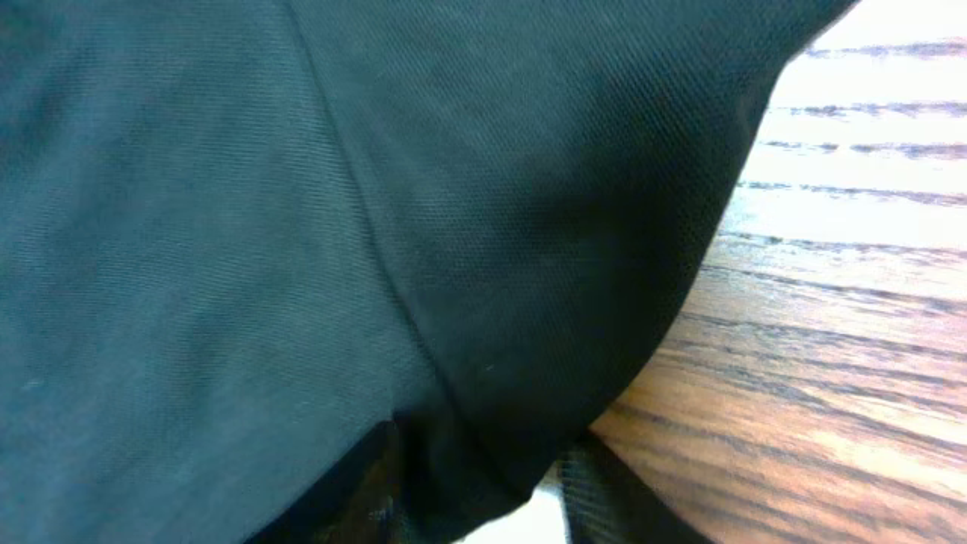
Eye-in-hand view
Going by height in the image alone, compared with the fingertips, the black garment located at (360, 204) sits higher.
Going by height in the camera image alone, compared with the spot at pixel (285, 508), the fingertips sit higher.
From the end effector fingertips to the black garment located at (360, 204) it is 5.7 cm.
